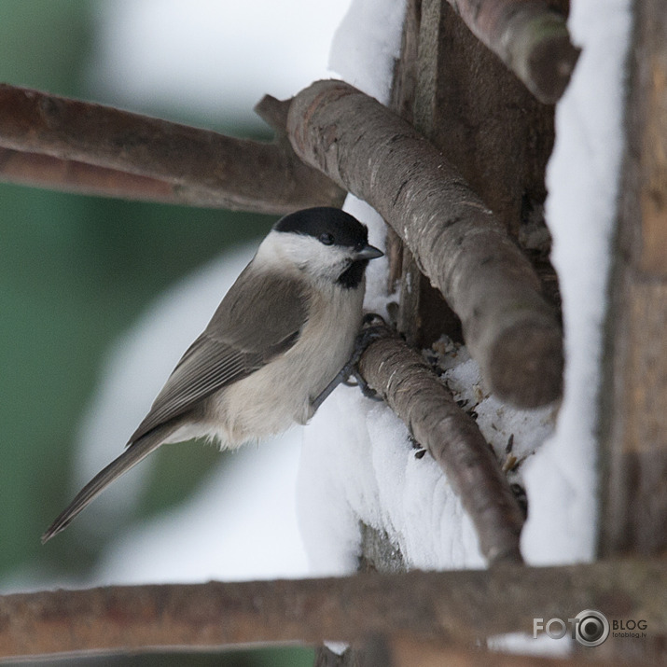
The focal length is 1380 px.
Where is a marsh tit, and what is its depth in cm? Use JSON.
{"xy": [260, 347], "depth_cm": 34.6}
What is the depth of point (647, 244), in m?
0.20
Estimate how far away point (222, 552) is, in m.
0.44
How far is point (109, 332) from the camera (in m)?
0.41
